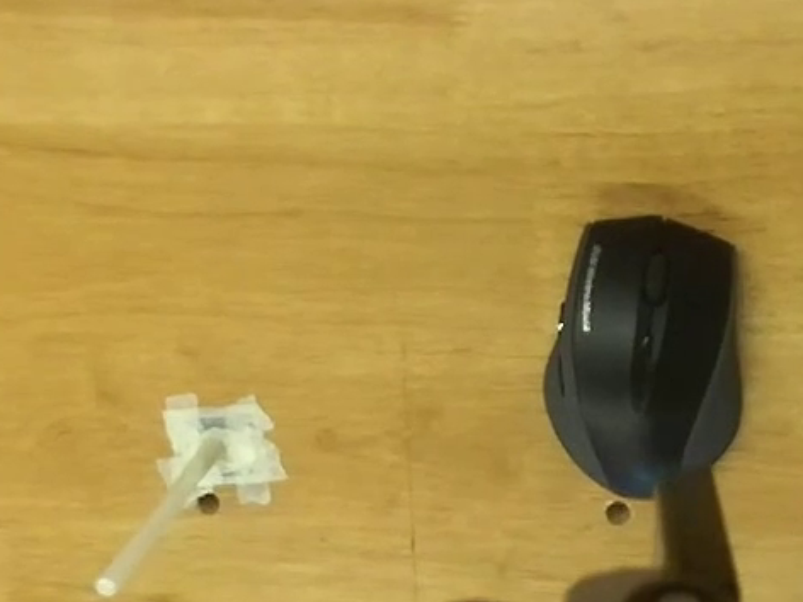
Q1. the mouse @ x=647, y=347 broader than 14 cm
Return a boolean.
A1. False

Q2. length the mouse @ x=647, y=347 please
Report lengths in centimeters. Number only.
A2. 10.1

